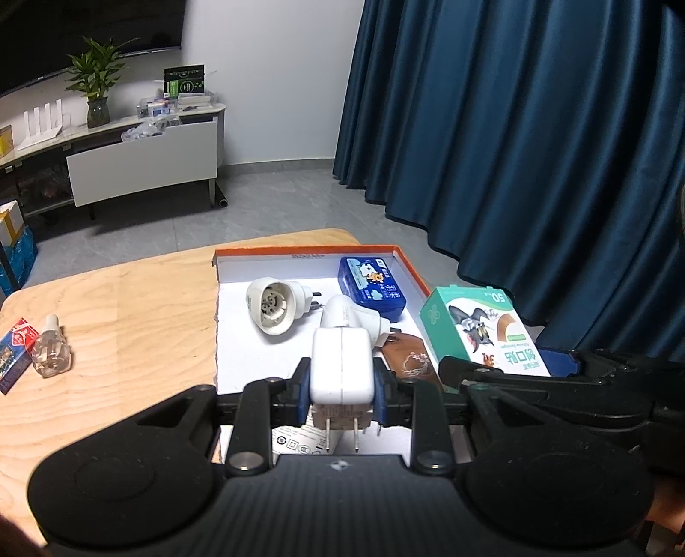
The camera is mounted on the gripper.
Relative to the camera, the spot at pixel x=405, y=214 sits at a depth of 145.0 centimetres.
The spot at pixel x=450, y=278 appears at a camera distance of 118.4 centimetres.
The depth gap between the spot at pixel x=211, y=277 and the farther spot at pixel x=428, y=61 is 63.1 centimetres.
